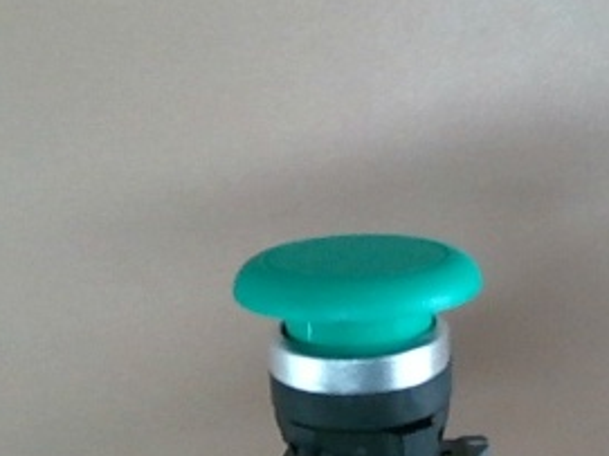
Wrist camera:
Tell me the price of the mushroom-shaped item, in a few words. Can't tell from the photo.
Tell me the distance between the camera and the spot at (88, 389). 41.7 centimetres
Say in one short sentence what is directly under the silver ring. A black base is directly under the silver ring.
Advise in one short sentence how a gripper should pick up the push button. Grip it by the sides of its body and avoid pressing down on the top.
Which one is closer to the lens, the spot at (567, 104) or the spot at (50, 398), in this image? The spot at (567, 104)
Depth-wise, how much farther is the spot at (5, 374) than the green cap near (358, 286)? 29.2 centimetres
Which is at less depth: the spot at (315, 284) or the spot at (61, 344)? The spot at (315, 284)
